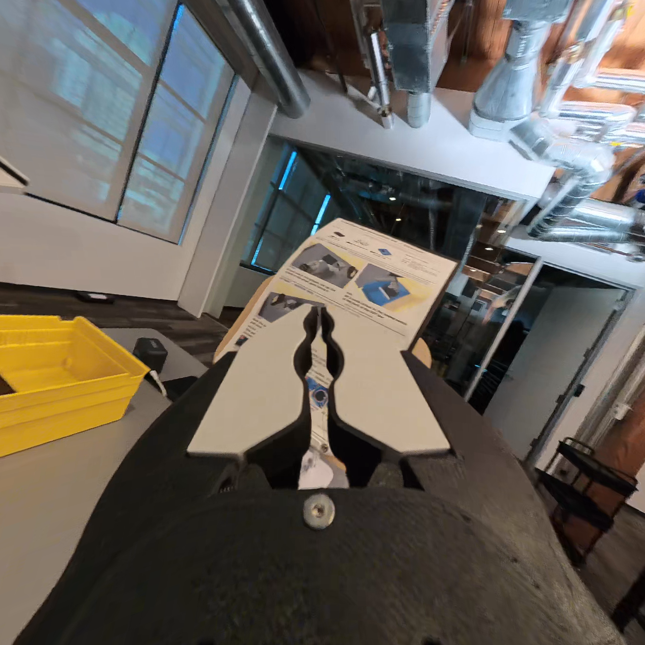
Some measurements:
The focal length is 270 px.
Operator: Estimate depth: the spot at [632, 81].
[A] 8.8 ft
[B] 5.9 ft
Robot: [B]
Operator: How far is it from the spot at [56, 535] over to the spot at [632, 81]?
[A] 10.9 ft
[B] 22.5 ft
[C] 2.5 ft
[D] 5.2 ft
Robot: [A]
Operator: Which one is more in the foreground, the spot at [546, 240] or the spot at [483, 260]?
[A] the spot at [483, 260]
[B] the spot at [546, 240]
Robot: [B]
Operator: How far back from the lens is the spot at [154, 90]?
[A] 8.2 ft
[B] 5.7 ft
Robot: [A]
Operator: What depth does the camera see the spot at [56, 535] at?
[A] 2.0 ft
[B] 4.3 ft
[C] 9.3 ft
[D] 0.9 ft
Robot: [D]
